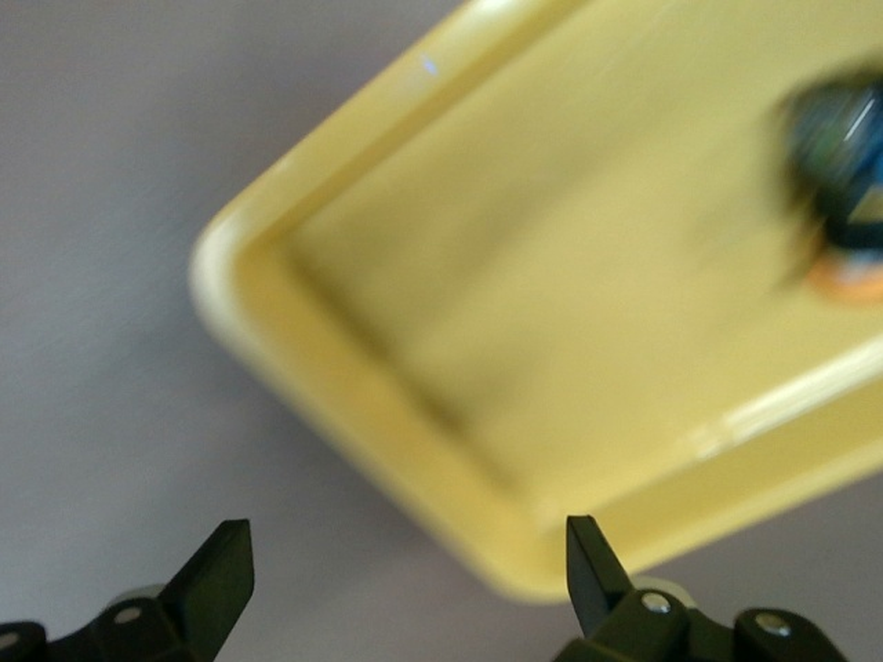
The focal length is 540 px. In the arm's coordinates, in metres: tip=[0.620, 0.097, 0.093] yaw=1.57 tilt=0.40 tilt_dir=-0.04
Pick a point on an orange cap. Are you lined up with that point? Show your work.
Orange cap: pixel (853, 282)
Going straight down, the gripper lands at: (422, 357)
Error right in the picture ≈ 0.165 m
Error up in the picture ≈ 0.051 m
Picture right, in the arm's axes = (cos(yaw), sin(yaw)) = (cos(1.57), sin(1.57)) = (0.001, 1.000)
Picture up, in the arm's axes = (-sin(yaw), cos(yaw)) = (-1.000, 0.001)
Move = error right × picture right + error up × picture up = 0.165 × (0.001, 1.000) + 0.051 × (-1.000, 0.001) = (-0.051, 0.165) m
Target = tip + move = (0.620, 0.097) + (-0.051, 0.165) = (0.569, 0.262) m
Length of the move = √((-0.051)² + 0.165²) = 0.173 m
Lined up (within 0.02 m)? 0.173 ≥ 0.02, so no
